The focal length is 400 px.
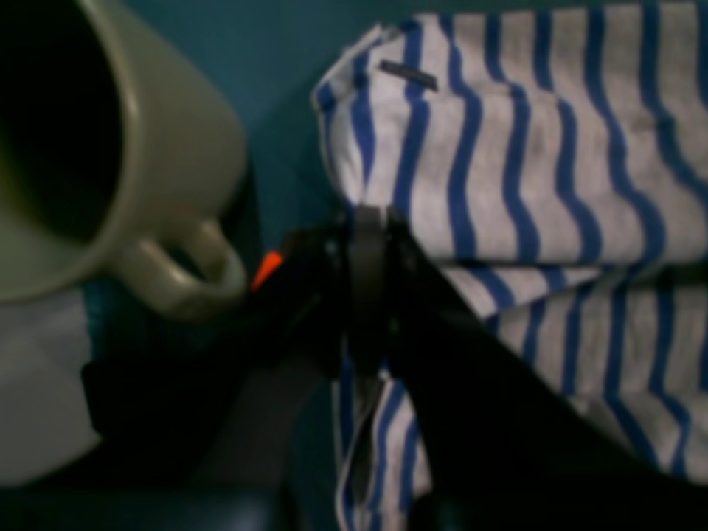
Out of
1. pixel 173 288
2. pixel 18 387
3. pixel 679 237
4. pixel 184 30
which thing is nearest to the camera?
pixel 173 288

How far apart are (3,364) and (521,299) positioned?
291 mm

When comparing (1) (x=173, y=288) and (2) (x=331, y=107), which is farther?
(2) (x=331, y=107)

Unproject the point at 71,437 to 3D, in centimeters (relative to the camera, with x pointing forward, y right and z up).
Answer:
(24.0, -16.8, -10.3)

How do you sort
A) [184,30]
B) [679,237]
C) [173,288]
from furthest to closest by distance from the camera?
1. [184,30]
2. [679,237]
3. [173,288]

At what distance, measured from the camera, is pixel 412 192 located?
0.16 metres

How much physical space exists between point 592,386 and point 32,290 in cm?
20.3

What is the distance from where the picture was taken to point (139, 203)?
0.335 feet

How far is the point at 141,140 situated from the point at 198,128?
33 mm

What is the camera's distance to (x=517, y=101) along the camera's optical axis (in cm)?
15.2

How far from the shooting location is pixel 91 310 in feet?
0.72

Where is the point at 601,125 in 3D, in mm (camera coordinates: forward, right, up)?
(152, 95, 54)

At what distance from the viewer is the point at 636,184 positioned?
0.15m

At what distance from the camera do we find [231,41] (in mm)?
180

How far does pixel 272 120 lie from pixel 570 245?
13.6 centimetres

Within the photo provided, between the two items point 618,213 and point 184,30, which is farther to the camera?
point 184,30

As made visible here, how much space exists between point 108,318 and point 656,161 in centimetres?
26.7

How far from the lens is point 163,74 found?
10.8 centimetres

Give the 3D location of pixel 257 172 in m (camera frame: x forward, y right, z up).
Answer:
(0.187, -0.045, 0.043)

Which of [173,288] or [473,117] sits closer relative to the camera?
[173,288]

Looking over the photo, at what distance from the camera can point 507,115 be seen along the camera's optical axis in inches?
6.01

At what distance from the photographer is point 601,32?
0.15 m
